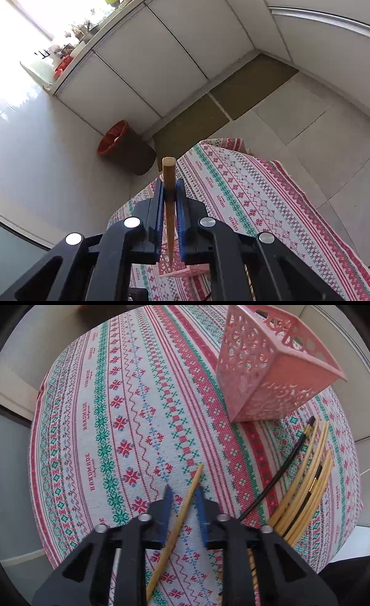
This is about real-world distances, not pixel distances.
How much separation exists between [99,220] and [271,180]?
0.782 metres

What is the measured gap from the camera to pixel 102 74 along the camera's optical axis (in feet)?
3.224

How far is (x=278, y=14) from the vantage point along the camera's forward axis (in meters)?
0.566

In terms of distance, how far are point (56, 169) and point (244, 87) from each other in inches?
43.88

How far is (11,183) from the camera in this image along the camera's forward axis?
0.476 metres

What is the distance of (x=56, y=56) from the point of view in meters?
1.197

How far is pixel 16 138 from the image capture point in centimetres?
59.1

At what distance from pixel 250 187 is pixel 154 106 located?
0.938 m

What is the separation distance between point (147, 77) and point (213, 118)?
466 millimetres

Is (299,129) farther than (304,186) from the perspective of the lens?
Yes

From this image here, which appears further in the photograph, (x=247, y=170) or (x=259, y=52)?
(x=259, y=52)

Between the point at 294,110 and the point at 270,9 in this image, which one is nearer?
the point at 270,9

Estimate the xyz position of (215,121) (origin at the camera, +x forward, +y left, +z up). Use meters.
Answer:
(1.055, -0.172, 0.165)

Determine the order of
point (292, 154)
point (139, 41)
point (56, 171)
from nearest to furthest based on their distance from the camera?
point (292, 154) → point (56, 171) → point (139, 41)

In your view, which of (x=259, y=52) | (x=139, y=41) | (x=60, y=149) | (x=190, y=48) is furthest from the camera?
(x=259, y=52)

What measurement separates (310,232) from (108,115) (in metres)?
1.224

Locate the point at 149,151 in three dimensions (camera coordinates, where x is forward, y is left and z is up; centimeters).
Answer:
(117.5, 22.2, -0.8)

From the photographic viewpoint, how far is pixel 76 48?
3.330ft

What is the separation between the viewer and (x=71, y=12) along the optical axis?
1086 millimetres

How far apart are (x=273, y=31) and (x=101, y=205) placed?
48.58 inches

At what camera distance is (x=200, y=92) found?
4.006ft

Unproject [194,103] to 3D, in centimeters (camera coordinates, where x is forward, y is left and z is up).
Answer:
(127.5, -6.9, 32.2)

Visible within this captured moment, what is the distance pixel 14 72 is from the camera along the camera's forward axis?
695mm
